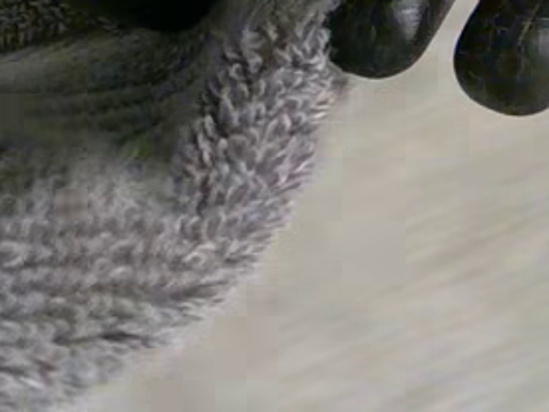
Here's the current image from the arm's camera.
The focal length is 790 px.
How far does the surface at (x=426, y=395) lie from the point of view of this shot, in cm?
53.0 centimetres
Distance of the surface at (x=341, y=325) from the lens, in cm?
53.9 centimetres
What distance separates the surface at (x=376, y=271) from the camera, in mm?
535 millimetres
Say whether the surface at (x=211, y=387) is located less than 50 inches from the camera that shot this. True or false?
true
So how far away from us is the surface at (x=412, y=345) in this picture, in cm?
53.2 centimetres
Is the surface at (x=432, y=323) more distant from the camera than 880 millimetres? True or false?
false
